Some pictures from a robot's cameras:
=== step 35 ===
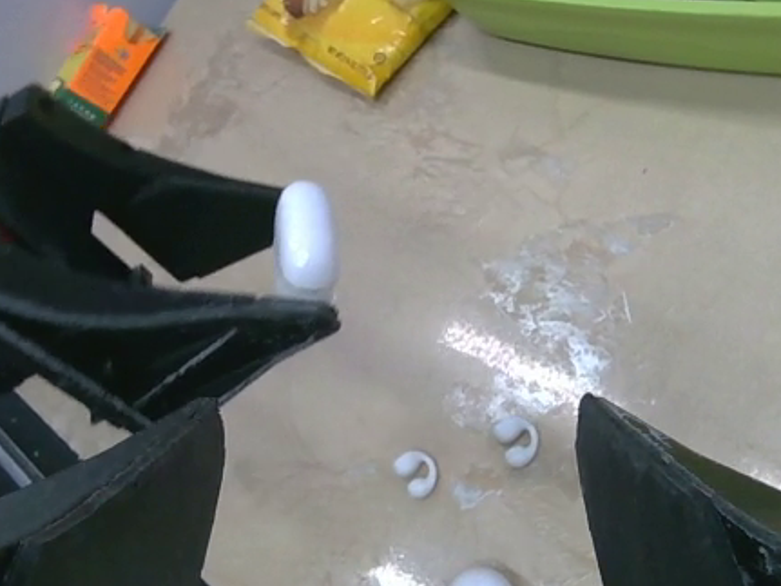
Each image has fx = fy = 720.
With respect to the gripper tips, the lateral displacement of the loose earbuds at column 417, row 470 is 0.01 m to the right.
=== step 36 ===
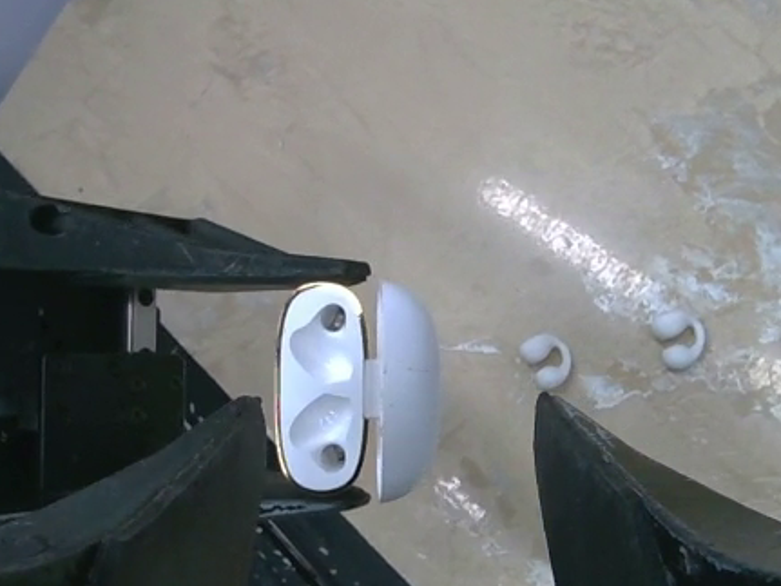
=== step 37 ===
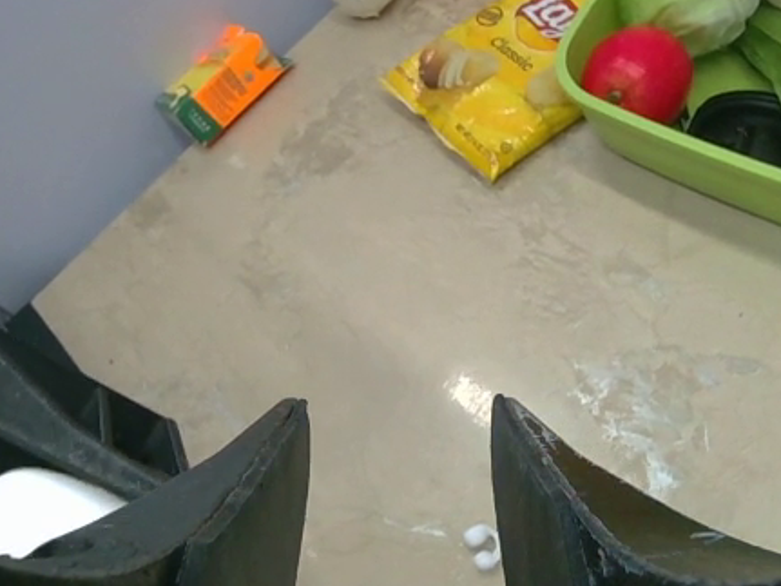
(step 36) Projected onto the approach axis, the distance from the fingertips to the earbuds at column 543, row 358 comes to 0.13 m.
